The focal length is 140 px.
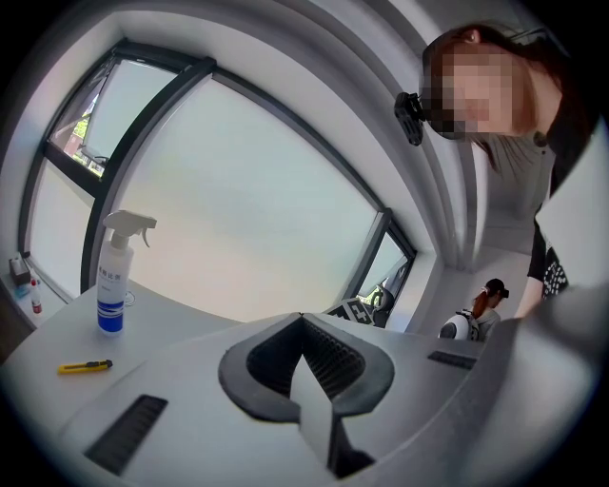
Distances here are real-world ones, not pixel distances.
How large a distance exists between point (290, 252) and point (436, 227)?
1543 mm

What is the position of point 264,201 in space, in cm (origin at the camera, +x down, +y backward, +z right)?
(-23.8, -75.9, -21.5)

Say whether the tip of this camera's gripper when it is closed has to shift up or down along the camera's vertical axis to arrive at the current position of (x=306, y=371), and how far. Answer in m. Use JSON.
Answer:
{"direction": "down", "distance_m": 0.339}

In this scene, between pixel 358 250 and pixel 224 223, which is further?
pixel 358 250

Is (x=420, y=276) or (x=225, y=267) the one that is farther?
(x=420, y=276)

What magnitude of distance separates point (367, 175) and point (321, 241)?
0.568m

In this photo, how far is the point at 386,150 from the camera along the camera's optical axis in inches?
24.94

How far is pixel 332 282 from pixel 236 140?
1.145 m

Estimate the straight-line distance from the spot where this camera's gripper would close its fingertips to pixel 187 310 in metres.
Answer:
0.451

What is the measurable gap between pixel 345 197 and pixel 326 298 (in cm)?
80.1

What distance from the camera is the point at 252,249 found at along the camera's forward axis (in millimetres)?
777

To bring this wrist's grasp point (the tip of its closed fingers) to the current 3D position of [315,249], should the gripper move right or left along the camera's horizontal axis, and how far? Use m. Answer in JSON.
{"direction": "right", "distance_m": 0.076}

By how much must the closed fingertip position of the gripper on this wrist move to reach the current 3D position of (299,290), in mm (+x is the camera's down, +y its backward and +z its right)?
(271, -862, -34)

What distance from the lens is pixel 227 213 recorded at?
26.86 inches

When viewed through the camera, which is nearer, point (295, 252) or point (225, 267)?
point (225, 267)

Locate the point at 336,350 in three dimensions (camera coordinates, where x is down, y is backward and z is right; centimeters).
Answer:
(5.9, -6.8, 1.9)

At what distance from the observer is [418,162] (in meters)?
0.753

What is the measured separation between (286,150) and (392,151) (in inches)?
24.19

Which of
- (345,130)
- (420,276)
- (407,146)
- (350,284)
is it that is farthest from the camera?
(420,276)

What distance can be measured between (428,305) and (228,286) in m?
2.538

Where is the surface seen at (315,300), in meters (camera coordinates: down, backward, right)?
(0.431, -1.058, 0.095)

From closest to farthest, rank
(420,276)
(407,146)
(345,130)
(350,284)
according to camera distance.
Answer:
(345,130), (407,146), (350,284), (420,276)

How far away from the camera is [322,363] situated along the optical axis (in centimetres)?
7.9

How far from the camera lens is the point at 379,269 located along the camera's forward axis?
1508 millimetres

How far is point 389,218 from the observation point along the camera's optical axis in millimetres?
1119

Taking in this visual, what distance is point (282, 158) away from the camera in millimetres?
754

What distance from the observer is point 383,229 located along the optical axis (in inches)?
43.63
